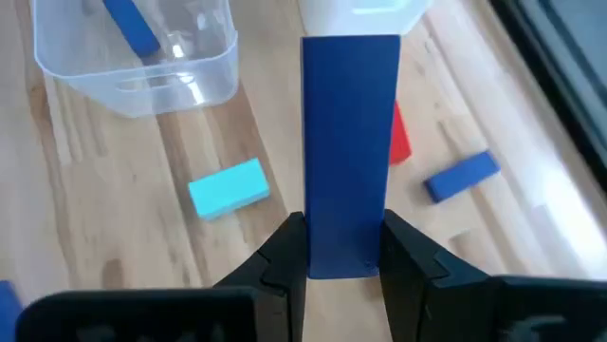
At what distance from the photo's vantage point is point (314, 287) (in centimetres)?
26.7

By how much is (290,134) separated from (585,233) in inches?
12.43

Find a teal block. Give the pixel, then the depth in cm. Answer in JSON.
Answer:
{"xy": [228, 186], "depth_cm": 25.2}

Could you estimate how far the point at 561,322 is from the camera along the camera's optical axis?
36 mm

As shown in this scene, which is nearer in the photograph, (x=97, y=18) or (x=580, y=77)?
(x=97, y=18)

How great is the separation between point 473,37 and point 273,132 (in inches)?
10.45

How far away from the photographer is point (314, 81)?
0.270 feet

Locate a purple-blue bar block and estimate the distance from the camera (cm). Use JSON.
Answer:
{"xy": [350, 142], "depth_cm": 8.8}

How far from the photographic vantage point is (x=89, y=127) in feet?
0.920

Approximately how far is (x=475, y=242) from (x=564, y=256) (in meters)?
0.094

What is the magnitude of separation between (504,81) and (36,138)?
47.9cm

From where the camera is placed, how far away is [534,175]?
12.64 inches

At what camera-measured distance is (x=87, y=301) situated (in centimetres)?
3.5

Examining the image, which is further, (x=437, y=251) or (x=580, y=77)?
(x=580, y=77)

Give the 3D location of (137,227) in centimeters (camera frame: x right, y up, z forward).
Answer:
(-14.8, -4.7, 26.3)

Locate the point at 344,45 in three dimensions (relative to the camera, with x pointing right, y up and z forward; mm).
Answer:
(9, 33, 79)

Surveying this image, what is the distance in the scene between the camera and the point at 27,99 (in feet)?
0.921

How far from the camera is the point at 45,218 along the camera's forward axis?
0.256m

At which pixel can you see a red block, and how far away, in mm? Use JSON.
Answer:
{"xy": [400, 138], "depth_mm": 282}

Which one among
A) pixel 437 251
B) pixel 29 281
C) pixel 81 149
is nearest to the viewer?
pixel 437 251
